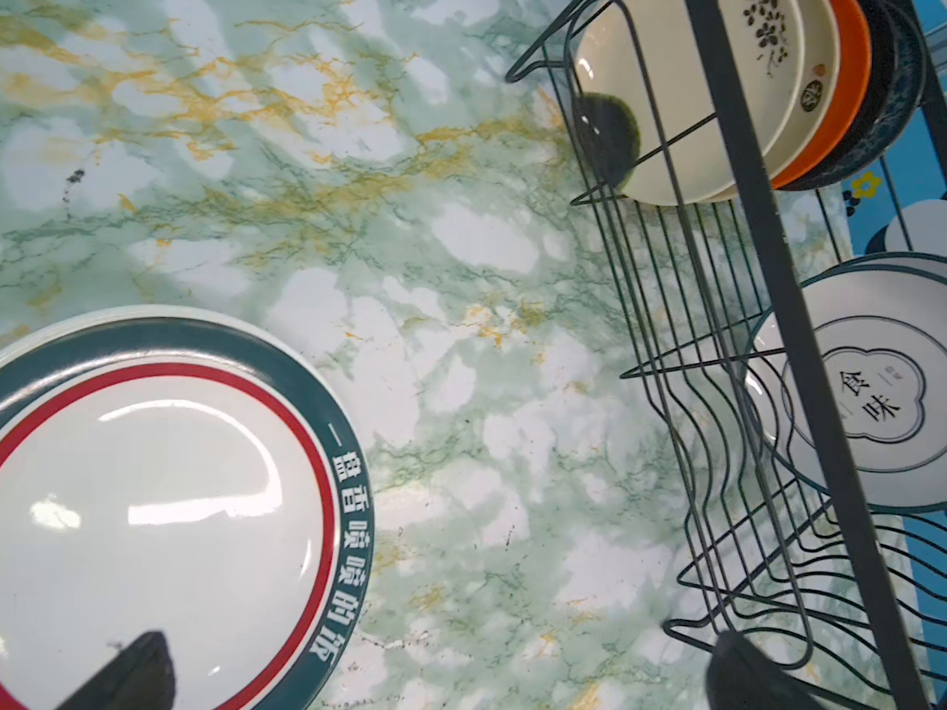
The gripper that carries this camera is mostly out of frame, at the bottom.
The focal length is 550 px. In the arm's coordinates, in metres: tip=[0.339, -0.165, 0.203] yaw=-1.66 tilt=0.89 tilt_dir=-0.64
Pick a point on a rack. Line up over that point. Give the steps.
Rack: at (885, 613)
Going straight down, the gripper lands at: (209, 565)
Error right in the image ≈ 0.271 m
Error up in the image ≈ -0.024 m
Image right, in the arm's axes = (cos(yaw), sin(yaw)) = (cos(-1.66), sin(-1.66)) = (-0.089, -0.996)
Image up, in the arm's axes = (-sin(yaw), cos(yaw)) = (0.996, -0.089)
Move = error right · image right + error up · image up = 0.271 · (-0.089, -0.996) + (-0.024) · (0.996, -0.089) = (-0.048, -0.268) m
Goal = tip + move = (0.339, -0.165) + (-0.048, -0.268) = (0.291, -0.433) m
Length of the move = √((-0.048)² + (-0.268)²) = 0.272 m
Already lined up (within 0.02 m)? 0.272 ≥ 0.02, so no
